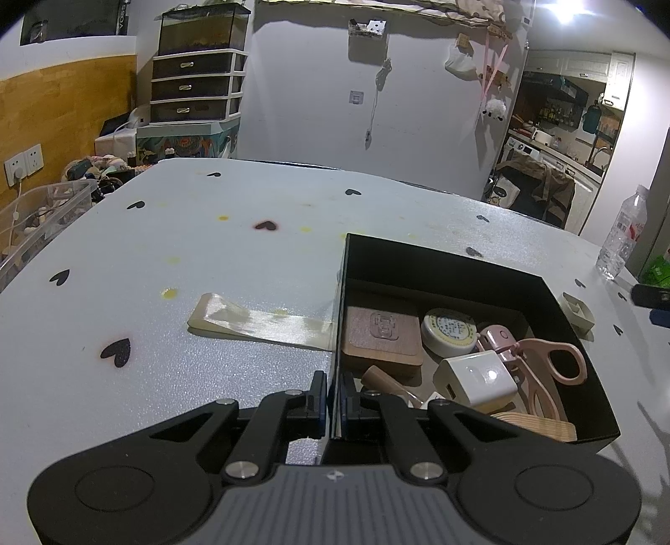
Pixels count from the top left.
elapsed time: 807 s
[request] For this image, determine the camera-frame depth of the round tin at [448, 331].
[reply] 25.0 centimeters.
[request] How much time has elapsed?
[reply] The elapsed time is 807 seconds.
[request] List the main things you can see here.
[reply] A white table with dark heart shapes, an open black box of small items, a strip of tape, a clear bottle, a drawer unit and a black gripper are in view.
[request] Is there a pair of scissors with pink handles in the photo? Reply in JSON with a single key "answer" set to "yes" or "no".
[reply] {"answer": "yes"}
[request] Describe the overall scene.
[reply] A black gripper faces a white table decorated with dark hearts, where an open black box holds an assortment of small items. A strip of pale tape lies on the table and a clear plastic bottle stands on the right. Behind the table are a stack of drawers, a pale wall and a kitchen area.
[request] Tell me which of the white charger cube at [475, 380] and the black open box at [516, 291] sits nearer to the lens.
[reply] The white charger cube.
